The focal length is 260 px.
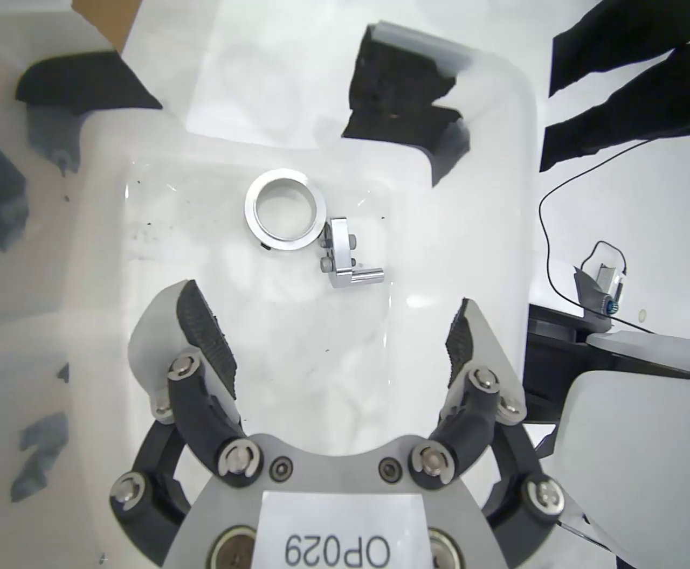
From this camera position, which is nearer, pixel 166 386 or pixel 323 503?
pixel 323 503

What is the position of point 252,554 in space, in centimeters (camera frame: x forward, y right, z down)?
(4.4, -1.5, 4.9)

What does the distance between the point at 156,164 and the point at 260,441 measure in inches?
6.54

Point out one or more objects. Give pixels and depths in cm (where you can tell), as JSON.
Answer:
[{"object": "silver ring", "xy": [285, 217]}, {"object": "small silver bracket", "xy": [343, 258]}, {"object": "clear plastic tray", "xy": [485, 178]}, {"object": "black block", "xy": [398, 102], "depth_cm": 10.5}]

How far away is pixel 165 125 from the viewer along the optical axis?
0.15 meters

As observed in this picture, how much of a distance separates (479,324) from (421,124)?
9.6 cm

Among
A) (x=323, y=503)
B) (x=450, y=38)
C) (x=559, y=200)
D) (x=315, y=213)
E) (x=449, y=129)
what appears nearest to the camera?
(x=323, y=503)

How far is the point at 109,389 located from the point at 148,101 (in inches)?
6.09

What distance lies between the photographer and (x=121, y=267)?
146 mm

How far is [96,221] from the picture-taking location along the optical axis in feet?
0.46

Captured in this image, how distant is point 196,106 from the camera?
15.1cm

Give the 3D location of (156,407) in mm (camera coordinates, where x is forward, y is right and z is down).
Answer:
(77, -55, 36)

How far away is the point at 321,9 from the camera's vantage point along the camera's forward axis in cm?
16.4

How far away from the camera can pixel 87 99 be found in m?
0.10

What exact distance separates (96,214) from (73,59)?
87 mm

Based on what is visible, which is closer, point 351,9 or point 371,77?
point 371,77

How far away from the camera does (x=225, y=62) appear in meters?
0.15

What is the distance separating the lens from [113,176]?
0.468ft
